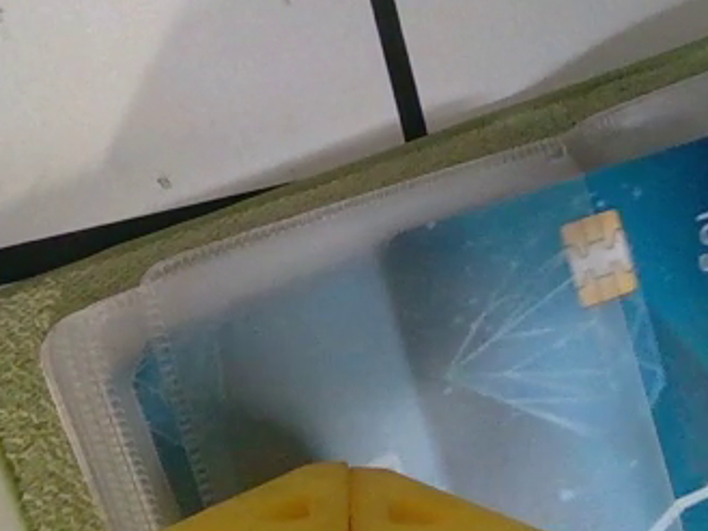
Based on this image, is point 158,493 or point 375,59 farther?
point 375,59

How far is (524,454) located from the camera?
0.106 m

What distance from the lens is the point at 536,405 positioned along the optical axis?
0.106 meters

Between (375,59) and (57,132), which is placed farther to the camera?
(375,59)

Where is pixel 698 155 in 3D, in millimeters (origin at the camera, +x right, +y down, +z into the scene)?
(46, -15, 113)

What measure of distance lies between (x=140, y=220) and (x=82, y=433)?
0.081ft

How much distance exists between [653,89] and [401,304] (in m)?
0.055

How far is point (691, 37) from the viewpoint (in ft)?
0.475

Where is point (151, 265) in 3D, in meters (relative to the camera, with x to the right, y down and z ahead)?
(-0.022, 0.000, 0.093)

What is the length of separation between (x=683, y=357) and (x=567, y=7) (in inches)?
2.23

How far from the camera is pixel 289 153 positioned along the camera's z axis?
0.355 feet

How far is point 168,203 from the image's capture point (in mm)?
100

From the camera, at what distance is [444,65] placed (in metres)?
0.120

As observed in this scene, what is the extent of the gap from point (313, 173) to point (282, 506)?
4.4 centimetres

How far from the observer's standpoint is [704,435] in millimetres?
114

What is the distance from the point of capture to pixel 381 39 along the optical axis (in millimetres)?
115
